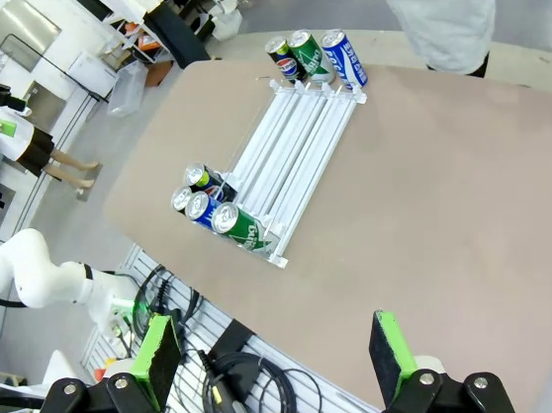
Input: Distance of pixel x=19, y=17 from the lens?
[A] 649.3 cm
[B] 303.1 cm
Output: [B] 303.1 cm
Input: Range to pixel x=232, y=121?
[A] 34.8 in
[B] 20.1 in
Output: [A] 34.8 in
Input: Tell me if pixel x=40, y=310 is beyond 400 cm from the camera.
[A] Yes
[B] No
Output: [B] No
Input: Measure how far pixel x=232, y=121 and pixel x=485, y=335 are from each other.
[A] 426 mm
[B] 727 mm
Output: [B] 727 mm
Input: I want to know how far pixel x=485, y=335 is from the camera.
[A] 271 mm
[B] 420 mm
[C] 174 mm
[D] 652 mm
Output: [B] 420 mm
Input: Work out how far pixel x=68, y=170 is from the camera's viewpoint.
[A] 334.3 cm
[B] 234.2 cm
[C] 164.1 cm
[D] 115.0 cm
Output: [A] 334.3 cm
